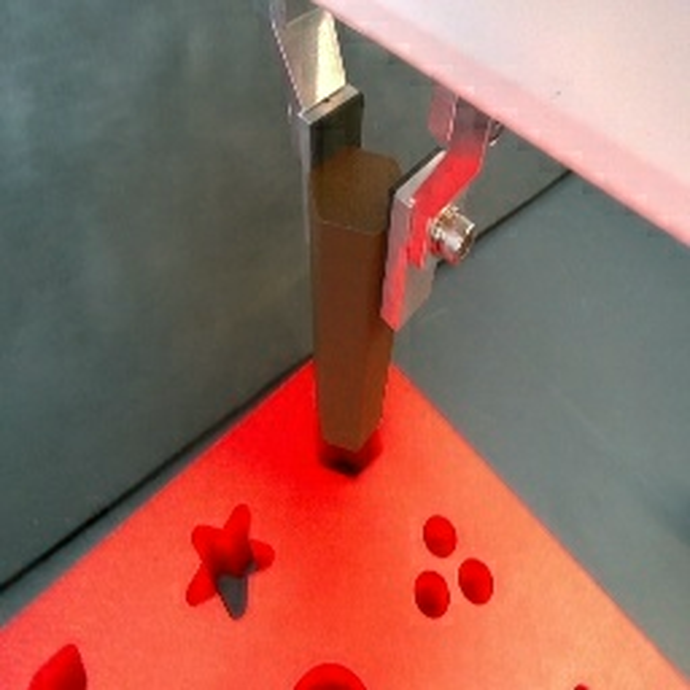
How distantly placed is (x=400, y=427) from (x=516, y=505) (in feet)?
0.202

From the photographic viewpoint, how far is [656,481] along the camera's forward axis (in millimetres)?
261

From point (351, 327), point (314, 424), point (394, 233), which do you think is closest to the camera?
point (394, 233)

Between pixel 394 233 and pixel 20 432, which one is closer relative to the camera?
pixel 394 233

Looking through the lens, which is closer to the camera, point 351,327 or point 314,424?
point 351,327

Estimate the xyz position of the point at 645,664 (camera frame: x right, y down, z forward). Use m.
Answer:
(0.123, 0.094, 0.167)

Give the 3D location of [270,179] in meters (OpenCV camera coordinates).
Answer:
(-0.044, -0.085, 0.282)

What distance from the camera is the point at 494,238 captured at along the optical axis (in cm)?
37.5

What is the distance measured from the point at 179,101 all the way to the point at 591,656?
298 millimetres

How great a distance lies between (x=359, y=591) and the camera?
180mm

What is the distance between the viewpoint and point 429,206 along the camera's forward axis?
111mm

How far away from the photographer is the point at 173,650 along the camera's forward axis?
0.168 metres

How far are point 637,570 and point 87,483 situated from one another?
0.313 metres

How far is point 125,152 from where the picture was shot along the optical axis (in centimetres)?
24.1

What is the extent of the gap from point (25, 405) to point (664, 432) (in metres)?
0.390

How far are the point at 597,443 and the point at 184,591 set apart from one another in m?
0.256

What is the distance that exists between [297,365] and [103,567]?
14.9 centimetres

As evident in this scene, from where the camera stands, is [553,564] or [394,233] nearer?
[394,233]

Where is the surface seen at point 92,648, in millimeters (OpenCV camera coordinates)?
(-98, 90, 168)

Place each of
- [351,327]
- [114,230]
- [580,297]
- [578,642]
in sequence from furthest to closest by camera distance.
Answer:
1. [580,297]
2. [114,230]
3. [578,642]
4. [351,327]

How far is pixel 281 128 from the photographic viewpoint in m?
0.284

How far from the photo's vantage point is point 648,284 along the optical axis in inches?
13.74

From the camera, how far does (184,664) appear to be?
0.165m
